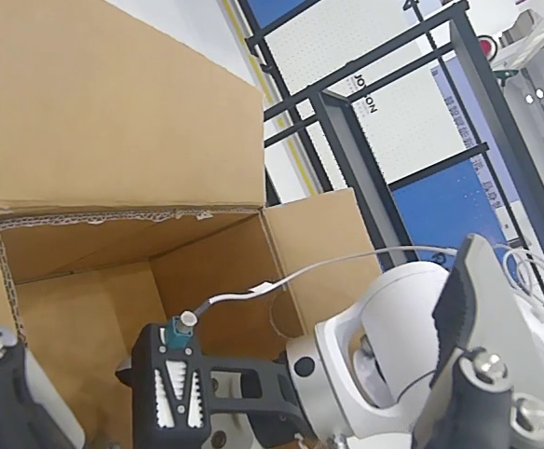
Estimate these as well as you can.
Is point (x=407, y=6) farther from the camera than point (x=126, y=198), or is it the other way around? Of point (x=407, y=6) and point (x=126, y=198), the one farther from the camera is point (x=407, y=6).
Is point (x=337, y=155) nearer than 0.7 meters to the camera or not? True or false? False
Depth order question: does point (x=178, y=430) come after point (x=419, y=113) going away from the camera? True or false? False
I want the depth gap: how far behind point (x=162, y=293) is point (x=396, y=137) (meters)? Along the depth axis, point (x=396, y=137) lies beyond point (x=162, y=293) by 2.592 meters.
